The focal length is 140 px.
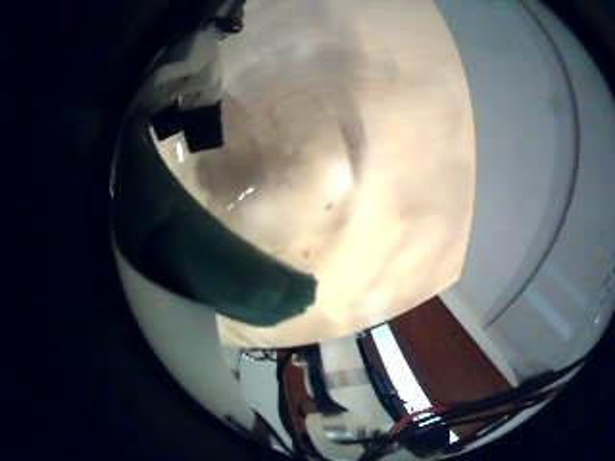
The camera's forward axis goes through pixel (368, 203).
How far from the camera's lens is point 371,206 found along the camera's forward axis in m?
0.15

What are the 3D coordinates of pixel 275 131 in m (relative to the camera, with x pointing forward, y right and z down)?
(0.100, -0.079, -0.060)

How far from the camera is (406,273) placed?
213mm

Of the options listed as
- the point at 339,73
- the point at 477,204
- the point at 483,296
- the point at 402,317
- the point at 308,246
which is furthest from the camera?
the point at 402,317

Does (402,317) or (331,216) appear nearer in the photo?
(331,216)

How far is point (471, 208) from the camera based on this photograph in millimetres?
212

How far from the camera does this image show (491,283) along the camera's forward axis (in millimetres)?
686

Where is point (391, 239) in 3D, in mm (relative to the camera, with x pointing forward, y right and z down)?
(176, 27, 45)

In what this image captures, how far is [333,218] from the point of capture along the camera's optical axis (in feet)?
0.47

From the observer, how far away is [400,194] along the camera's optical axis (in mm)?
157

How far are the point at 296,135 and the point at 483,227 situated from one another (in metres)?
0.93

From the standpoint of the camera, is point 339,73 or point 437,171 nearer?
point 339,73

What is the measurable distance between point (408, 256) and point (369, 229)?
0.08m

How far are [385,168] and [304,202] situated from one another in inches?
3.35

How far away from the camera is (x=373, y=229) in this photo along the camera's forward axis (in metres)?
0.16

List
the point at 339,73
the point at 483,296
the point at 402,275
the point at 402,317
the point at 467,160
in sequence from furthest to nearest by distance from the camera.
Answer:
the point at 402,317, the point at 483,296, the point at 402,275, the point at 467,160, the point at 339,73

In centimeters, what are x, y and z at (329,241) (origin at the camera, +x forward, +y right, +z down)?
(15.1, -4.3, 4.1)

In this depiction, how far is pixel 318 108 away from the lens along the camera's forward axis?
0.10 metres

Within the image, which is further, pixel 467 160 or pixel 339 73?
pixel 467 160

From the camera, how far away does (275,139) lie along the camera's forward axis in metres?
0.10

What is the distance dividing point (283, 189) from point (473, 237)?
99.4 centimetres

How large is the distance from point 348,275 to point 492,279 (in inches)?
40.74

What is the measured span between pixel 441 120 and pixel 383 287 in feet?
0.81
